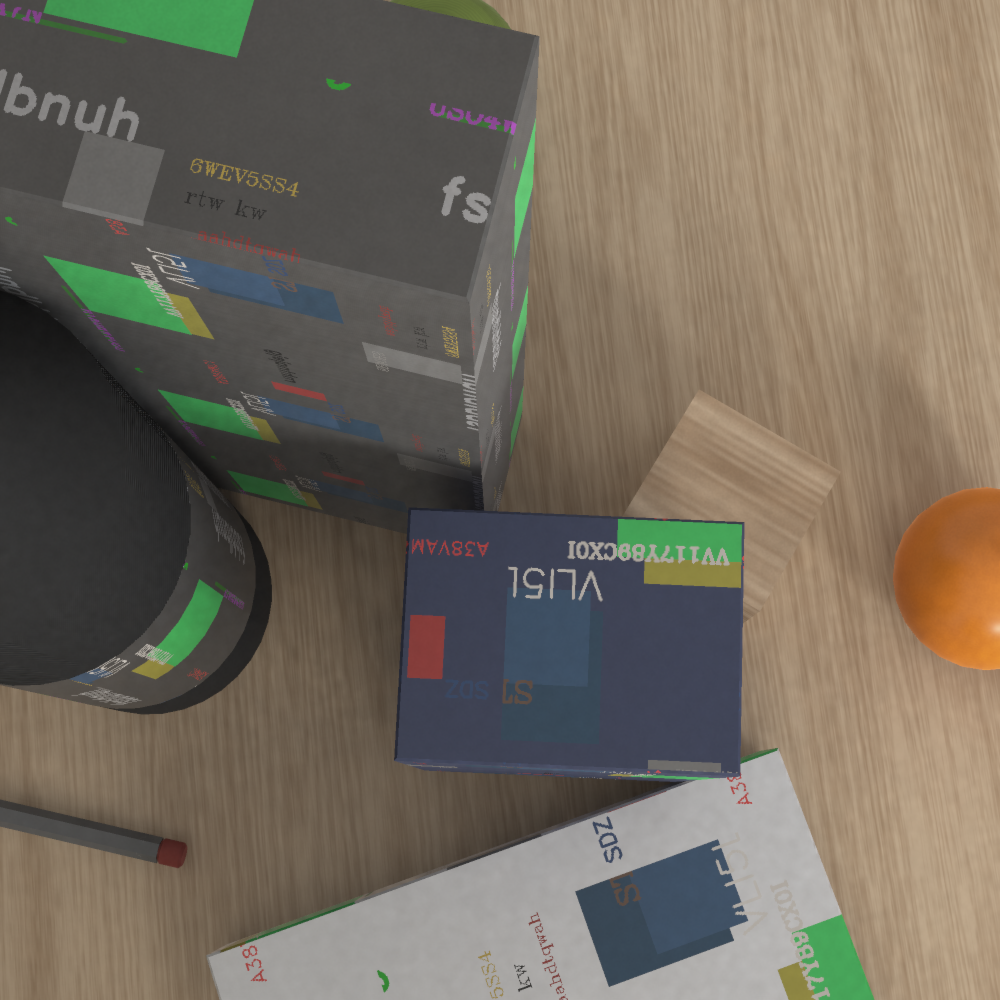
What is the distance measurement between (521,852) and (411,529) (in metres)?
0.155

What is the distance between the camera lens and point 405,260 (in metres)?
0.290

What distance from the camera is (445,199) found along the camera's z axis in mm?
292

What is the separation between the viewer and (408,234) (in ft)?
0.954

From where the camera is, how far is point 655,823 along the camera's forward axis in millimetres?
530

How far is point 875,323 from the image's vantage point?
605 mm

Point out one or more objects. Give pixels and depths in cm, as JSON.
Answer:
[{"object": "block", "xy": [737, 487], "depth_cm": 53.7}]

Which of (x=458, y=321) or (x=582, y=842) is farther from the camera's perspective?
(x=582, y=842)

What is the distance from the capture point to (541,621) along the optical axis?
16.50 inches

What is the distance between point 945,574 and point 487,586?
0.191 metres

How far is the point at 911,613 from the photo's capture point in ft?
1.802

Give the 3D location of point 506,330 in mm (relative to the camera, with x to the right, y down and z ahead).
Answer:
(2, -43, 402)

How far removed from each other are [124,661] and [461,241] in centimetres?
20.0

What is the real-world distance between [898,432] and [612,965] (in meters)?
0.225

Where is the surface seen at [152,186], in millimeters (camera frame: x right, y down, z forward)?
(-64, -58, 293)

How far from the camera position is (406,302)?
29.8 cm

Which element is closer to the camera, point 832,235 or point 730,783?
point 730,783
